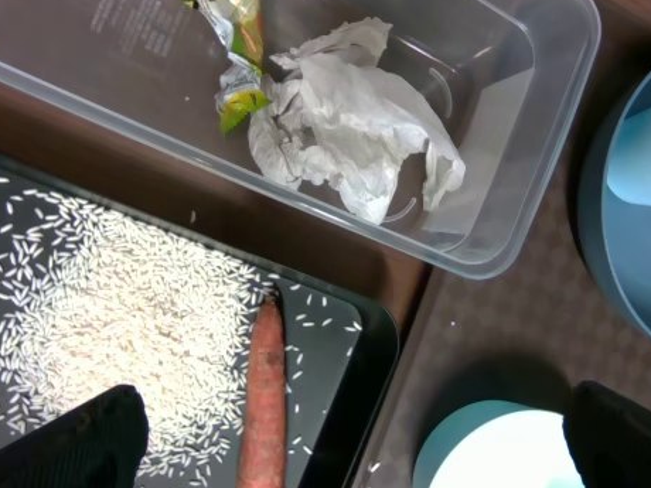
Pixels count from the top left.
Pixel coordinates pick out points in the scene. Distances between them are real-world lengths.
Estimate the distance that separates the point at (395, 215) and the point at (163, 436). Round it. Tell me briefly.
That's roughly 18 cm.

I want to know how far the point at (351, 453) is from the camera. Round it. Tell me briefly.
27 cm.

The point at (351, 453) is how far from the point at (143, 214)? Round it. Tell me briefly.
Looks like 18 cm.

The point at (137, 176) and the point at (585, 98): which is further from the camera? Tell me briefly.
The point at (585, 98) is more distant.

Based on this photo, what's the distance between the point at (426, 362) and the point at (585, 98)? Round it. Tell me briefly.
They're about 20 cm apart.

